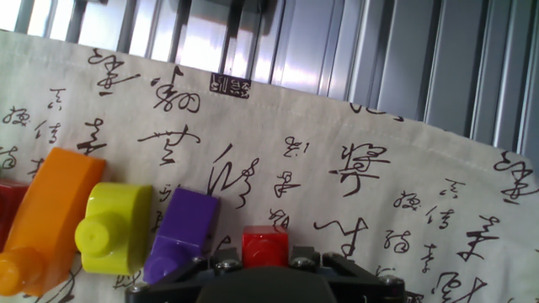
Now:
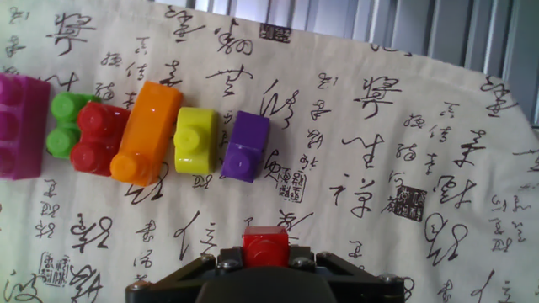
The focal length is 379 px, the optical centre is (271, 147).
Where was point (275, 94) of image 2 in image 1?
[229, 163]
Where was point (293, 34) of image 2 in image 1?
[253, 87]
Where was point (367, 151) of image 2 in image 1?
[347, 240]
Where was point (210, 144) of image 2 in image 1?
[133, 235]
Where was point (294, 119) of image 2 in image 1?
[252, 196]
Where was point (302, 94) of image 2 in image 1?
[264, 164]
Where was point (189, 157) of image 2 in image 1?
[100, 256]
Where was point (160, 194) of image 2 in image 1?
[71, 296]
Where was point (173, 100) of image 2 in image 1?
[88, 172]
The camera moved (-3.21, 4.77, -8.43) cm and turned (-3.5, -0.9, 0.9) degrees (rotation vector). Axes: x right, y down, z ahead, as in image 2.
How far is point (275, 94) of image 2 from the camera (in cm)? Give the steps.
In image 1: (229, 163)
Lens distortion: small
Corrected for the turn = (229, 163) rotated by (3.5, 0.9, -0.9) degrees = (235, 140)
Parallax in y = 140 − 94 = 46 px
Pixels from centre = 140 − 147 = -7 px
Depth = (focal length × move down − pixels from centre × move ahead) / parallax = (379 × 4.77 − (-7) × (-8.43)) / 46 = (1807.83 − 59.01) / 46 = 1748.82 / 46 = 38.0 cm
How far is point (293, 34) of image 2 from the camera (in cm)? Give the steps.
In image 1: (253, 87)
Lens distortion: small
Corrected for the turn = (253, 87) rotated by (3.5, 0.9, -0.9) degrees = (258, 63)
Parallax in x = 258 − 293 = -35 px
Pixels from centre = 258 − 271 = -13 px
Depth = (focal length × move right − pixels from centre × move ahead) / parallax = (379 × (-3.21) − (-13) × (-8.43)) / (-35) = (-1216.59 − 109.59) / (-35) = -1326.18 / (-35) = 37.9 cm
